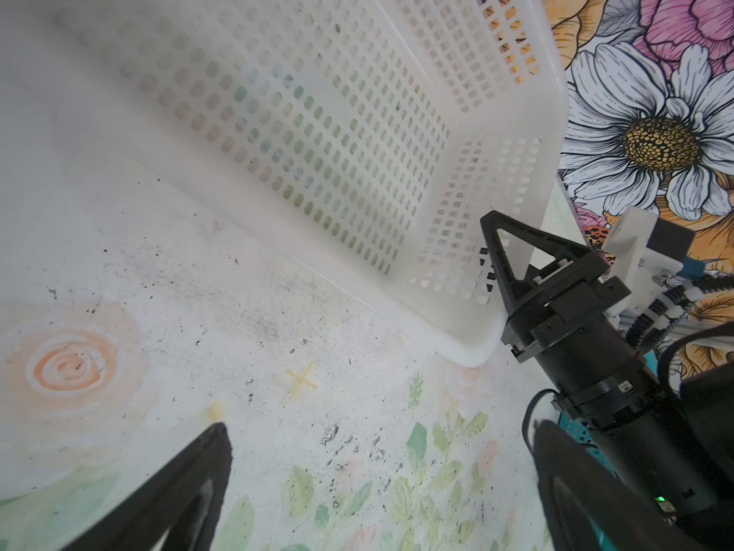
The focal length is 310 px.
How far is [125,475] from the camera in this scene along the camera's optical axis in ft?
0.647

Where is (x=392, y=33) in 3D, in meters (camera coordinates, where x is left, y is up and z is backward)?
(-0.024, 0.209, -0.278)

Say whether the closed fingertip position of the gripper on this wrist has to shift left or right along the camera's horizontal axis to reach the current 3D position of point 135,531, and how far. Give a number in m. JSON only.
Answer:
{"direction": "left", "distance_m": 0.050}

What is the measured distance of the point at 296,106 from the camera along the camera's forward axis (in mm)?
233

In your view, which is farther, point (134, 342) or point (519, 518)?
point (519, 518)

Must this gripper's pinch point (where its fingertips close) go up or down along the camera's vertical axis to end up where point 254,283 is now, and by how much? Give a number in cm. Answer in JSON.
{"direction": "up", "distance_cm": 4.3}

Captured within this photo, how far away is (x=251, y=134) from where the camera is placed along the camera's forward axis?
0.217m

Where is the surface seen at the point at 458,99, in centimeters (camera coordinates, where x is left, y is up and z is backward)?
(-9.8, 17.5, -31.7)

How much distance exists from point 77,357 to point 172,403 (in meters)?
0.056

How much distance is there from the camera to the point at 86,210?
0.175m

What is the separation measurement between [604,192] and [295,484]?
24.82 inches

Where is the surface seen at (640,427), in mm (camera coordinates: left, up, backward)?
(-166, -86, -180)

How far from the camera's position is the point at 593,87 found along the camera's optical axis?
15.62 inches

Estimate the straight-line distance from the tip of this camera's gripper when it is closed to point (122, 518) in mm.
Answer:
61

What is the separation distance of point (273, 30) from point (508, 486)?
2.028 ft

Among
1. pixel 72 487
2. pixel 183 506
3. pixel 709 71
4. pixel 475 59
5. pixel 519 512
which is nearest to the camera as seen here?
pixel 183 506

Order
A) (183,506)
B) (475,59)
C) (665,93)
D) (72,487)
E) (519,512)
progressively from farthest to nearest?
(519,512)
(665,93)
(475,59)
(72,487)
(183,506)

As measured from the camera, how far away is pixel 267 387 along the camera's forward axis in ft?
0.796

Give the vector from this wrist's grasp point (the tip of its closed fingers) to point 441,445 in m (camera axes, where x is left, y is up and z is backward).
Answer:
(-0.086, -0.144, -0.280)

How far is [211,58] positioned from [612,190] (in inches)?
24.45

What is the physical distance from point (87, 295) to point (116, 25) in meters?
0.139

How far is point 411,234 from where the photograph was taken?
313mm

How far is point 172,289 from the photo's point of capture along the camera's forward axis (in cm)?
20.1

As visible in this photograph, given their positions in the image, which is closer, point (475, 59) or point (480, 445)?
point (475, 59)

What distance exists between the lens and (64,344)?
0.577 feet

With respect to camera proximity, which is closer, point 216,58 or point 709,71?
point 216,58

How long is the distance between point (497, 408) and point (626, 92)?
1.438 feet
